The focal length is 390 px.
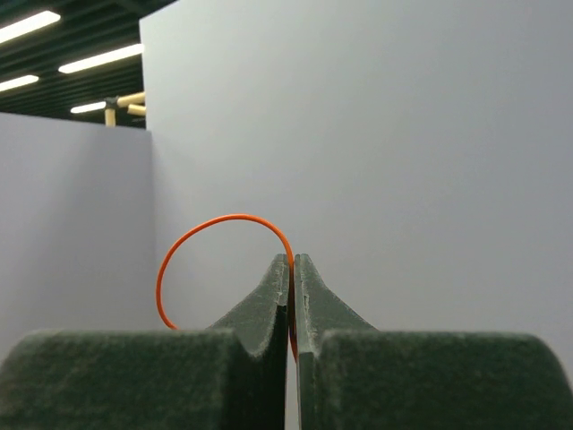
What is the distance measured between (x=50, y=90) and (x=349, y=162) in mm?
3327

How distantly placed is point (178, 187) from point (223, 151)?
0.553 feet

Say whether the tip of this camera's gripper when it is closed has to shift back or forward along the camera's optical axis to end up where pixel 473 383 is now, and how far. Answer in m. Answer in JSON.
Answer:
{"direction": "back", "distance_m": 0.119}

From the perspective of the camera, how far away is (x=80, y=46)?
237.5 cm

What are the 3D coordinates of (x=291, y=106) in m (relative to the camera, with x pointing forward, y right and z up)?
(0.725, 0.010, 0.201)

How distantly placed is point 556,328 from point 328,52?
0.550 m

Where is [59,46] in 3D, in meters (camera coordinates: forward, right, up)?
(2.385, -1.376, 1.024)

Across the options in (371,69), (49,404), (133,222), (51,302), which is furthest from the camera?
(133,222)

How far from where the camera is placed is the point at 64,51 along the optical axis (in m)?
2.467

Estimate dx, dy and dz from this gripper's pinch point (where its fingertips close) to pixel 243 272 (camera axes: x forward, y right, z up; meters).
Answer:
(0.707, -0.097, -0.109)

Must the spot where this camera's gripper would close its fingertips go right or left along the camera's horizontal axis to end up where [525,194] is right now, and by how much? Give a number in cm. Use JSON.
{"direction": "right", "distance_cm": 32.6}

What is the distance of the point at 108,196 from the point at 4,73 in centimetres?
273.2

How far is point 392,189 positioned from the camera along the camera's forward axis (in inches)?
25.12

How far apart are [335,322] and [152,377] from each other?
0.057m

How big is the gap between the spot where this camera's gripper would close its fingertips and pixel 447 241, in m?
0.513

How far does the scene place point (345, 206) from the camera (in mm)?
688

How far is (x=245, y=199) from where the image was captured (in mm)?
815

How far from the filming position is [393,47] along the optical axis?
60.6 centimetres

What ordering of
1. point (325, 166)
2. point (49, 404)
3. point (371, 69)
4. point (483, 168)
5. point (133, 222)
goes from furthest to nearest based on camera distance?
1. point (133, 222)
2. point (325, 166)
3. point (371, 69)
4. point (483, 168)
5. point (49, 404)

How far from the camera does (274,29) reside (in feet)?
2.395

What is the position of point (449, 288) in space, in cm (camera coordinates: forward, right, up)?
(60.0, 25.6, -11.6)

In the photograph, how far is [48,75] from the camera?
2.850m

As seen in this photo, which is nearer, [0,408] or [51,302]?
[0,408]

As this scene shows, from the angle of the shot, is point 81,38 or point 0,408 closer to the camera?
point 0,408

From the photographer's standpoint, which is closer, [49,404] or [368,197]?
[49,404]

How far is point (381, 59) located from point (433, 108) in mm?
118

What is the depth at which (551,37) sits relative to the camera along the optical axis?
0.488 meters
